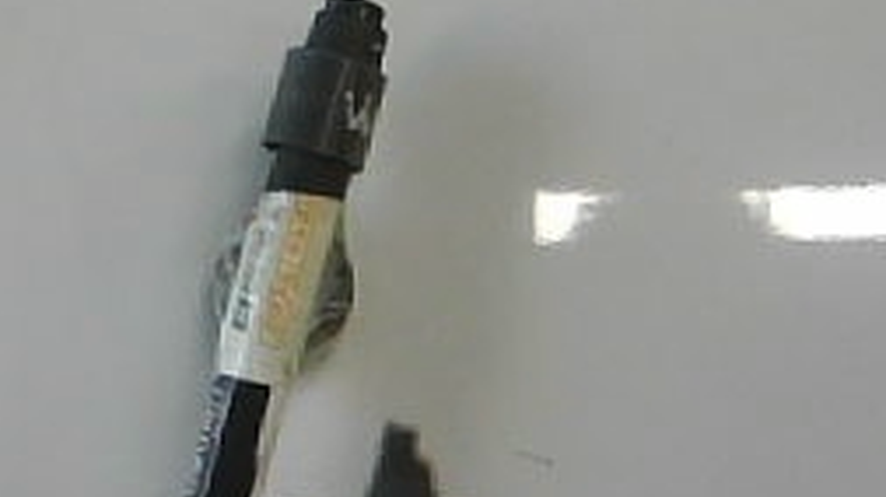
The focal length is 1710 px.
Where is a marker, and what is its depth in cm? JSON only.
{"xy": [330, 85], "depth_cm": 34.4}
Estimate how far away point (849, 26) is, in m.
0.37
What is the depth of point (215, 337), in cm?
36.7
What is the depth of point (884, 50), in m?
0.37
